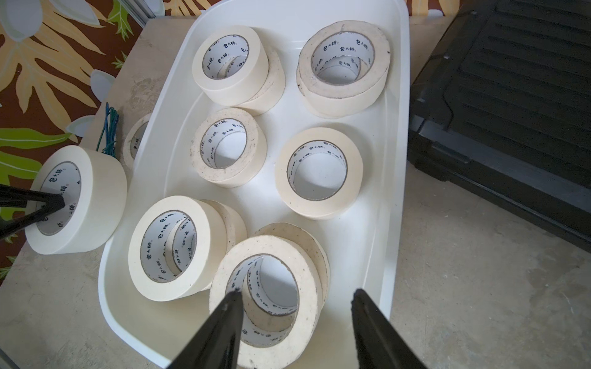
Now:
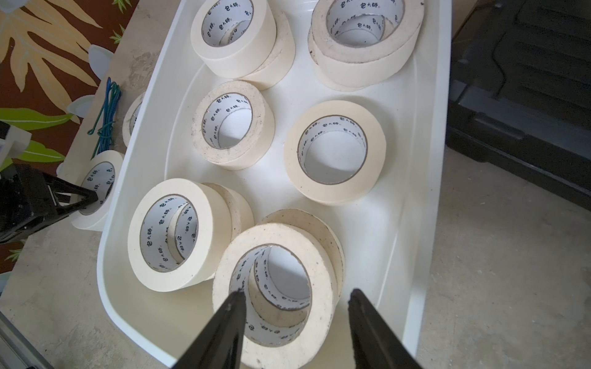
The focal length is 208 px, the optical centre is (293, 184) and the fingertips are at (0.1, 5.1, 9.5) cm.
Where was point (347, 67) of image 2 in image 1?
[329, 100]
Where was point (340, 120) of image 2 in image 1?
[324, 144]
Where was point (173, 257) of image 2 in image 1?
[170, 269]
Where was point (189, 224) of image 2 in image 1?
[185, 238]
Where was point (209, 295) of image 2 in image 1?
[205, 303]
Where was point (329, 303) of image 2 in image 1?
[314, 304]
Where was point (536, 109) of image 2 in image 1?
[476, 140]
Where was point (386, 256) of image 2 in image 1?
[365, 264]
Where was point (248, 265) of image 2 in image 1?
[242, 274]
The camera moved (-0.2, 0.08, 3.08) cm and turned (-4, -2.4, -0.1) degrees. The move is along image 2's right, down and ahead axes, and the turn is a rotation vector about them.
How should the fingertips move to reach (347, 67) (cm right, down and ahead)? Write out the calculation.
In image 1: (329, 100)
Lens distortion: small
Without the rotation = (329, 100) rotated by (4, 2.4, 0.1) degrees = (340, 82)
Shift in y = 82 − 67 = 15 px
Pixels from centre = 82 − 184 = -102 px
Depth = (focal length × move down − pixels from centre × move ahead) / shift = (208 × 0.08 − (-102) × 3.08) / 15 = (16.64 − (-314.16)) / 15 = 330.8 / 15 = 22.1 cm
Right of the camera ≈ 5.7 cm
Down from the camera ≈ -11.6 cm
Offset = (right, down, depth) − fingertips = (5.7, -11.6, 22.1) − (0.1, 5.1, 9.5) = (5.6, -16.7, 12.6) cm
If I closed now, would that point be between the fingertips? no
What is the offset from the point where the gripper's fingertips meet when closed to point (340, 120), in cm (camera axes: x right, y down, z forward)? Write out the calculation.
In image 1: (324, 144)
Lens distortion: small
Without the rotation = (324, 144) rotated by (4, 2.4, 0.1) degrees = (334, 128)
Shift in y = 128 − 120 = 8 px, too small to triangulate
Depth ≈ 25.3 cm
Right of the camera ≈ 5.7 cm
Down from the camera ≈ -7.2 cm
Offset = (right, down, depth) − fingertips = (5.7, -7.2, 25.3) − (0.1, 5.1, 9.5) = (5.6, -12.3, 15.8) cm
If I closed now, would that point be between the fingertips? no
